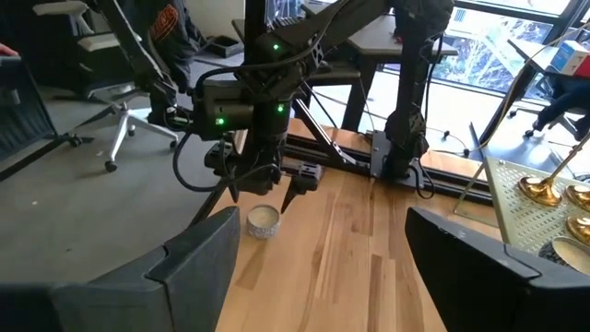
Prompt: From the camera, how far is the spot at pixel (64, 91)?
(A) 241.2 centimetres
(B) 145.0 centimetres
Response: A

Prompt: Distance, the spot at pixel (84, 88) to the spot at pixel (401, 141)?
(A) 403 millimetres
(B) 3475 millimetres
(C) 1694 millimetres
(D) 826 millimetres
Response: C

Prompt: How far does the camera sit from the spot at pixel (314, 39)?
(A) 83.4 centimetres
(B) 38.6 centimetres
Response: B

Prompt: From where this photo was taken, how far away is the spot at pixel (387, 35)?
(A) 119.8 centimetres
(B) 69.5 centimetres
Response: A

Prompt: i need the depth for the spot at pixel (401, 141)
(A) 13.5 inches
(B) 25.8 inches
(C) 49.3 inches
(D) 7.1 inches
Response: B

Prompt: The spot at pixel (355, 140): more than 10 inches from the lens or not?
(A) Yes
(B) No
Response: A

